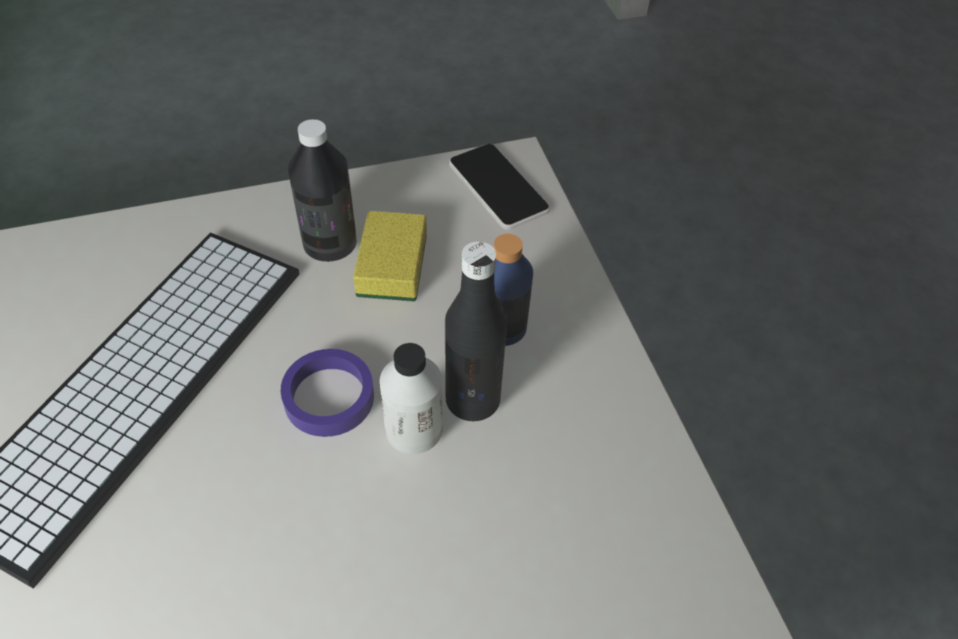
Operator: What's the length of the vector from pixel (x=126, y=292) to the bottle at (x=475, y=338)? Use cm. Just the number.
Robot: 46.5
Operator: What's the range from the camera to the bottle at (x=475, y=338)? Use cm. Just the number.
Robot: 79.3
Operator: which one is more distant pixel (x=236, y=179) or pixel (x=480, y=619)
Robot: pixel (x=236, y=179)
